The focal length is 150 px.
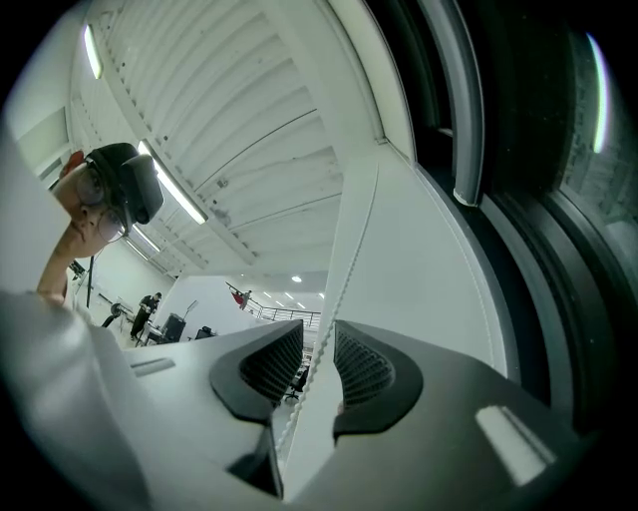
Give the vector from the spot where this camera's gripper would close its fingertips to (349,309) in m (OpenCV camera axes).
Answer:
(0.047, 0.024, 0.081)

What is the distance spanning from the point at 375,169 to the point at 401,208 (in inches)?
10.01

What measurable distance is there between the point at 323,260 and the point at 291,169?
3.527 feet

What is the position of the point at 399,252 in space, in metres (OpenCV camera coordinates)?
(0.120, 0.001, 0.210)

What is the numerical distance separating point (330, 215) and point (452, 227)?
4.405ft

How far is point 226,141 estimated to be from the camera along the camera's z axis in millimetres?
1030

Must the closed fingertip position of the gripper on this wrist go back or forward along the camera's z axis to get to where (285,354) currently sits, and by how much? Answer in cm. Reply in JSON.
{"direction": "back", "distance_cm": 2.6}

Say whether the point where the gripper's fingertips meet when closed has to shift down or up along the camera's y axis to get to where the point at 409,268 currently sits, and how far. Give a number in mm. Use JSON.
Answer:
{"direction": "up", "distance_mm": 29}

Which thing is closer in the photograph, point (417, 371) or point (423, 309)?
point (417, 371)

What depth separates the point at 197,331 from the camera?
3.23 metres

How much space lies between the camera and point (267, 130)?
945 millimetres

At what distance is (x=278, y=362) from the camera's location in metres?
0.07

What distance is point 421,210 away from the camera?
24.2 cm

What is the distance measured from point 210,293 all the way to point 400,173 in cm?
510.0

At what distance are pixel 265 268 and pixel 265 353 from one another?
2.21 meters

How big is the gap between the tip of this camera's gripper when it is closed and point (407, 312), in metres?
0.12

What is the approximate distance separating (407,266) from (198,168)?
2029 mm

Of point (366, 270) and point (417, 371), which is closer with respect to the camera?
point (417, 371)

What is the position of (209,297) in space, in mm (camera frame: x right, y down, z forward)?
(-3234, 1381, 3769)

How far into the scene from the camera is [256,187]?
1383mm

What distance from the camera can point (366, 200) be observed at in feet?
1.12

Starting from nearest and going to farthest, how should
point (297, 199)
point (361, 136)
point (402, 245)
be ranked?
point (402, 245) → point (361, 136) → point (297, 199)

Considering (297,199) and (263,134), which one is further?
(297,199)

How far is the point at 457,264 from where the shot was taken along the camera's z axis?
0.505 feet

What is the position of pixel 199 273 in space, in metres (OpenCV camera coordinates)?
(-2.925, 0.558, 3.099)

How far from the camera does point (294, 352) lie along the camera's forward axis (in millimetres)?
90

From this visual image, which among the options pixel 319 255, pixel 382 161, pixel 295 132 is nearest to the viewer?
pixel 382 161
